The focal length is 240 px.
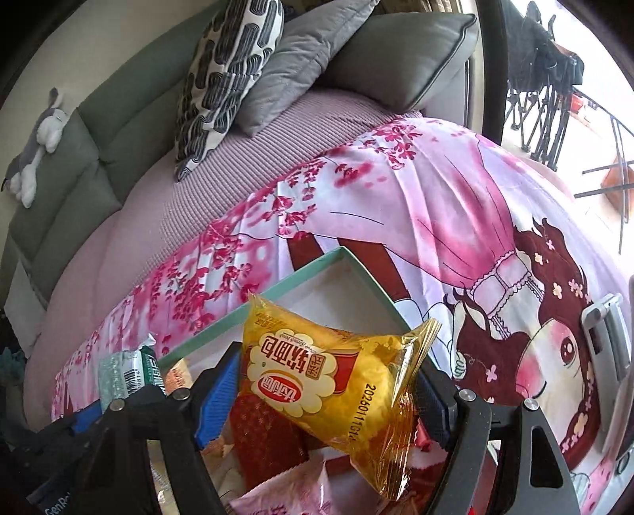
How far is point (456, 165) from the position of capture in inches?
8.25

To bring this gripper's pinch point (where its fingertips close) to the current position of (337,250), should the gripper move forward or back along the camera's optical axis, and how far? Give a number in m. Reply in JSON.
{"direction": "forward", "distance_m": 0.041}

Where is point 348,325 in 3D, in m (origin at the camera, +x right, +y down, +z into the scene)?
(0.019, 0.032, 0.170)

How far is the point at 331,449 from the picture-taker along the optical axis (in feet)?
0.362

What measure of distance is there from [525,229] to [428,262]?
10.1 cm

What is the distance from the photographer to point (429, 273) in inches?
6.71

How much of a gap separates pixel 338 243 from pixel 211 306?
0.134 m

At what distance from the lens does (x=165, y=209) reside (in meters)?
0.341

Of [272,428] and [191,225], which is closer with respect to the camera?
[272,428]

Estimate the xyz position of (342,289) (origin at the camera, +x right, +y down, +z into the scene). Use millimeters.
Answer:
(16, 8, 182)

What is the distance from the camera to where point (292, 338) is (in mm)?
104

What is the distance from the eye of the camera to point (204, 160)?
0.361m

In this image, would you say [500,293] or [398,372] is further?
[500,293]

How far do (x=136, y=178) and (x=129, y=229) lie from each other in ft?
1.329

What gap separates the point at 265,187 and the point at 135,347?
0.262 m

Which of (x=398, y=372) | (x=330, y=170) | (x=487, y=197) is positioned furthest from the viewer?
(x=330, y=170)

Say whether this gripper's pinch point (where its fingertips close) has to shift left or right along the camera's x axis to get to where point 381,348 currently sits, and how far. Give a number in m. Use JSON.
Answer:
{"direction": "right", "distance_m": 0.024}

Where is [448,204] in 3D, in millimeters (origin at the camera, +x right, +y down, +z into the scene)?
(115, -67, 192)

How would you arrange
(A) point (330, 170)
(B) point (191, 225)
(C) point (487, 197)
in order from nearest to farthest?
(C) point (487, 197), (A) point (330, 170), (B) point (191, 225)

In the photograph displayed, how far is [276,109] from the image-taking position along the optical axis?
337 millimetres

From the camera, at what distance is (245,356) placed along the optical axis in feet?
0.346

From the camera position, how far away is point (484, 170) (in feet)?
0.643

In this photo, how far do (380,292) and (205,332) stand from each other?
0.136 m

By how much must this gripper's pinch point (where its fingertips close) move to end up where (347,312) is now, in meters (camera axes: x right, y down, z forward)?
(0.018, -0.013, 0.045)

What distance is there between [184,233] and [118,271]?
0.188m

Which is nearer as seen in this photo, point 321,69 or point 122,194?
point 321,69

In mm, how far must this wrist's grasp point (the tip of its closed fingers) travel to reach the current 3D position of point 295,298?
65
